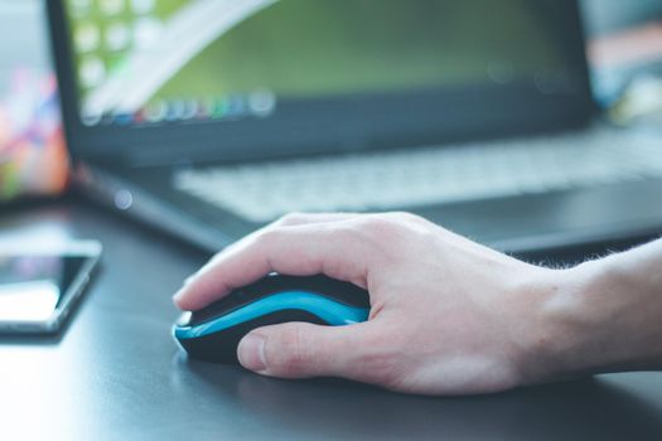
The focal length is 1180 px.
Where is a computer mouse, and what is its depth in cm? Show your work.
Position in the image: (269, 310)
Opposite edges: (175, 335), (365, 290)
Apparent size = √((365 - 175)² + (335 - 290)²) = 195 px
Physical size ≈ 8.8 cm
Depth = focal length × physical size / apparent size = 1180 × 8.8 / 195 = 53.3 cm
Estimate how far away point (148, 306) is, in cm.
62.1
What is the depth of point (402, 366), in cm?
51.1
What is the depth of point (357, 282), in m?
0.536
